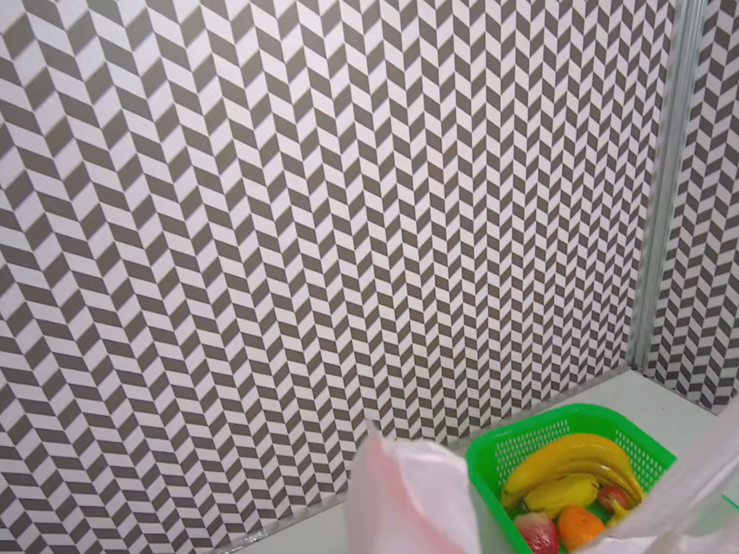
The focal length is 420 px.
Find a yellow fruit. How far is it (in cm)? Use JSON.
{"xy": [568, 492], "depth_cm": 60.6}
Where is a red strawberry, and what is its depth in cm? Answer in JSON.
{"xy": [534, 526], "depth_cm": 55.9}
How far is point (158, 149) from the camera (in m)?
0.483
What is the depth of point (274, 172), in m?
0.539
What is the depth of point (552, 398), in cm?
88.6
